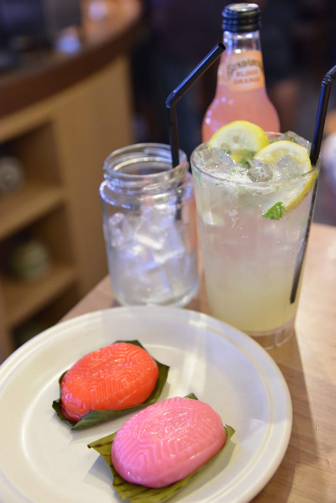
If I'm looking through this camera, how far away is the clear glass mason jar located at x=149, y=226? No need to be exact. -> Estimated at 24 inches.
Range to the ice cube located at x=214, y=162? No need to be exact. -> About 22 inches.
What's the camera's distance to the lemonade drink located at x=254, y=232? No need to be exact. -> 22 inches or so.
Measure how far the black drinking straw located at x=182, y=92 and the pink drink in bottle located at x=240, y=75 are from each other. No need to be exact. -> Just about 3 inches.
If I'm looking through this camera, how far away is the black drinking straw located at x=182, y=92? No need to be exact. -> Somewhere near 22 inches.
